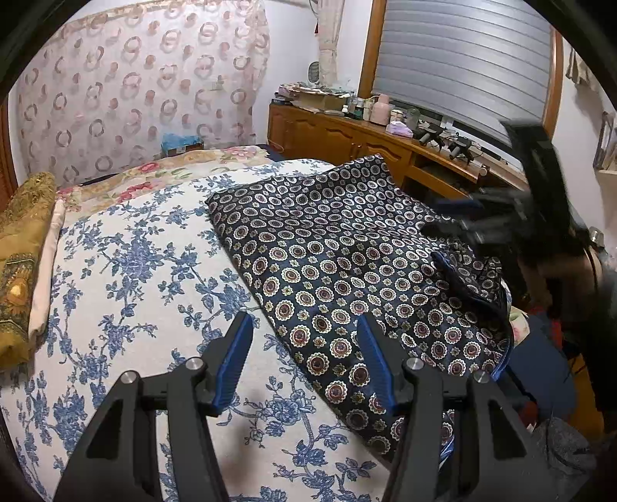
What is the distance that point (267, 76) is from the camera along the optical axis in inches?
67.31

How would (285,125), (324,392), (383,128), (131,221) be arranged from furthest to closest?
(285,125), (383,128), (131,221), (324,392)

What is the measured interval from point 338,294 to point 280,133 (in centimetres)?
213.9

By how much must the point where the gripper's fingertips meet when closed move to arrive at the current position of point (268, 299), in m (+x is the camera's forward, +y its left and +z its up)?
(0.054, 0.029, 0.001)

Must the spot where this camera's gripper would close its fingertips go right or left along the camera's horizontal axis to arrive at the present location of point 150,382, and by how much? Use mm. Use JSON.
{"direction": "left", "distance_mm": 57}

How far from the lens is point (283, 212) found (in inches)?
10.59

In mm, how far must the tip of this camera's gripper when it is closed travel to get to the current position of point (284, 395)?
61

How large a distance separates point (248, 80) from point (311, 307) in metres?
2.184

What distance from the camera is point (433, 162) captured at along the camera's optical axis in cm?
116.0

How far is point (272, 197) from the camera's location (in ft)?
0.933

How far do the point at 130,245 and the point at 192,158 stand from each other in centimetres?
116.9

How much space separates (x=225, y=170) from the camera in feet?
3.597

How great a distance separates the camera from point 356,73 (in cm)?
152.8

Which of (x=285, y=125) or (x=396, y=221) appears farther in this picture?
(x=285, y=125)

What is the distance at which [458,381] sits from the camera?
0.214 feet

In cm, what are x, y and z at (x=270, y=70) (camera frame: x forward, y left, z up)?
(168.4, 33.3, 172.7)

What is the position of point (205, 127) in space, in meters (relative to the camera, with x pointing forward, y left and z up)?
(1.671, 0.862, 1.105)

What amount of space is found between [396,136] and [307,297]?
1391 mm

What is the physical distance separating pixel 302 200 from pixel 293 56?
2.329 metres

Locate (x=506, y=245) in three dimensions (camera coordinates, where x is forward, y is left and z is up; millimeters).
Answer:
(129, -149, 9)

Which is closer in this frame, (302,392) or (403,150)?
(302,392)

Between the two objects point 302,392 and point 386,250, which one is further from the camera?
point 386,250

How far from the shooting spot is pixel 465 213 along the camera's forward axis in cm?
21.7

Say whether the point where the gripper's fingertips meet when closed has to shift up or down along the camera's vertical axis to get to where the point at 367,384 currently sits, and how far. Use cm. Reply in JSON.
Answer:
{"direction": "down", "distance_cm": 4.8}

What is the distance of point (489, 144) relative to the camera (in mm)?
1056

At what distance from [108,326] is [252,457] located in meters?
0.157

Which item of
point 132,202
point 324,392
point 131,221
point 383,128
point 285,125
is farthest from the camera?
point 285,125
